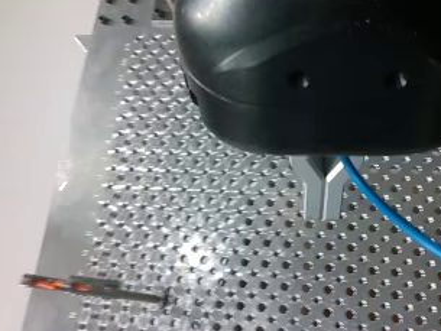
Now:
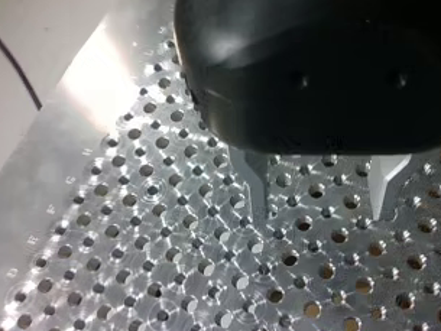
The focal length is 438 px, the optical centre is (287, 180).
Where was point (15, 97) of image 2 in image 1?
out of view
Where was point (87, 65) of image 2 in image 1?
out of view
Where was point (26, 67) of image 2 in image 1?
out of view
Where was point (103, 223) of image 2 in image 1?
out of view
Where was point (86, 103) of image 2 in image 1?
out of view
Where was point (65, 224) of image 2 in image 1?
out of view
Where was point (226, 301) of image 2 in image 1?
out of view
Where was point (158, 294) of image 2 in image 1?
out of view
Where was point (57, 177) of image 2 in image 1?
out of view
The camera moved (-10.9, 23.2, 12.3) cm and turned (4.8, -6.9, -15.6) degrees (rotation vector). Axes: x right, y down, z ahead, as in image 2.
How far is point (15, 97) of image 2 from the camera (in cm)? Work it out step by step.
In image 1: out of view, so can't triangulate
Depth by eye ≈ 30.4 cm
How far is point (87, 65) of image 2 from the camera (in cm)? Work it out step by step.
In image 1: out of view, so can't triangulate
Depth by eye ≈ 30.1 cm
